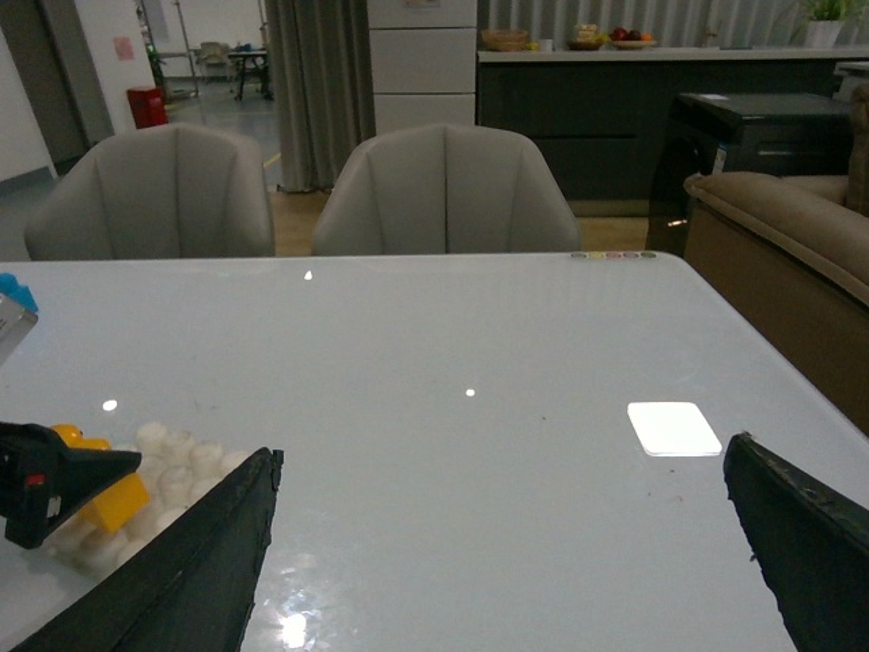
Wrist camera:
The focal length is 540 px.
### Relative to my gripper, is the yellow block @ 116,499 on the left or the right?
Left, no doubt.

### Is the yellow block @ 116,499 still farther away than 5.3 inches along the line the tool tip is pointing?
Yes

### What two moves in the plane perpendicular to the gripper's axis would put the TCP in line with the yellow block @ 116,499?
Move 8.8 inches to the left and 8.2 inches down.

